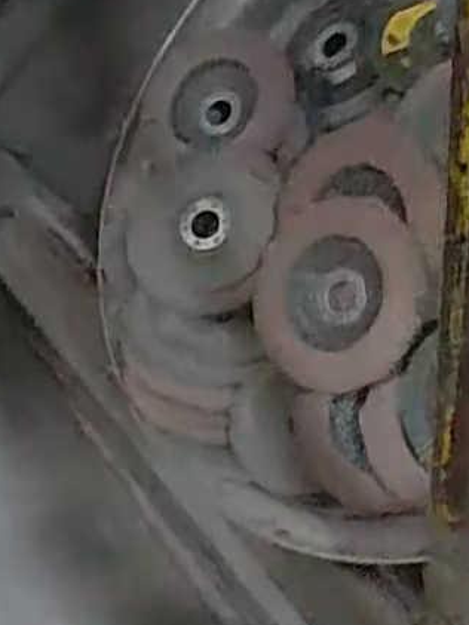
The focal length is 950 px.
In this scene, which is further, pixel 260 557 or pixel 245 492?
pixel 260 557

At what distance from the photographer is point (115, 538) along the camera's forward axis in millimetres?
772

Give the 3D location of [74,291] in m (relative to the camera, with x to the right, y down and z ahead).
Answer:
(-0.167, -0.018, 1.058)

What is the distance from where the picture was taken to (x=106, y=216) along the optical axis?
1.989 feet

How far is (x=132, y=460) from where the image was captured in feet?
2.67

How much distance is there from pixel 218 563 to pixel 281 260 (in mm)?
317

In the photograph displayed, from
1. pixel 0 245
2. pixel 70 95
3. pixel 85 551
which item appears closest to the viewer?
pixel 70 95

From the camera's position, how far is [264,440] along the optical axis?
50.7 cm

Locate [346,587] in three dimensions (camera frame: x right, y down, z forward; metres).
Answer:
(0.085, 0.210, 0.712)

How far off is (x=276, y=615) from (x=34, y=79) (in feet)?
1.33

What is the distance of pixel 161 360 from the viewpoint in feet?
1.74

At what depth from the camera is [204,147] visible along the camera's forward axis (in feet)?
1.93

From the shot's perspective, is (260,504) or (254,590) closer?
(260,504)

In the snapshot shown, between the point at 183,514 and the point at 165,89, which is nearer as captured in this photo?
the point at 165,89

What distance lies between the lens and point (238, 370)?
518 mm

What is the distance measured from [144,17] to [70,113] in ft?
0.30

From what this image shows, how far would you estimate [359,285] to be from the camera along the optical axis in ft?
1.61

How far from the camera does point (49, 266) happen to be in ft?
3.41

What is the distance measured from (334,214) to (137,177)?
0.15m

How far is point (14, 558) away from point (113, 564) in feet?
0.27

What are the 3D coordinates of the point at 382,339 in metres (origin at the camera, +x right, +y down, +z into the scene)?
(0.072, 0.013, 0.468)

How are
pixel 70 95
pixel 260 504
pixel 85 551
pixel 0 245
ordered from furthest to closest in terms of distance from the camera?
1. pixel 0 245
2. pixel 85 551
3. pixel 70 95
4. pixel 260 504

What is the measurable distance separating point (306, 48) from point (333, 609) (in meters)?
0.40
